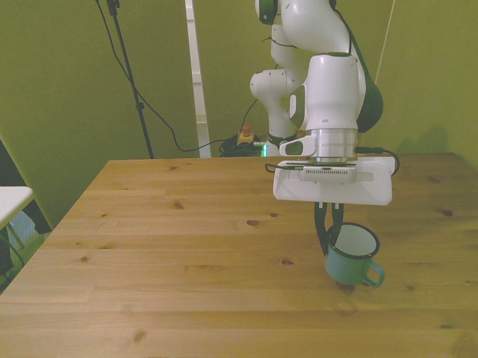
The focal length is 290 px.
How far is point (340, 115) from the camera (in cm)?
47.2
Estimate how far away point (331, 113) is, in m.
0.472
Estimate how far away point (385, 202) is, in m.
0.477
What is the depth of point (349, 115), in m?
0.476
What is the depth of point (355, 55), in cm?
60.2
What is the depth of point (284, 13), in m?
0.647
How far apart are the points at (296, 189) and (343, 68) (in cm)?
21.2
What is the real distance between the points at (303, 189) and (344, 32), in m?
0.353
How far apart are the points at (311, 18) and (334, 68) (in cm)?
21.9
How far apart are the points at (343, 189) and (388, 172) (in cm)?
7.4
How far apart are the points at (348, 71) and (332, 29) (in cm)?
20.7
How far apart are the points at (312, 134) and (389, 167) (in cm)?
13.6
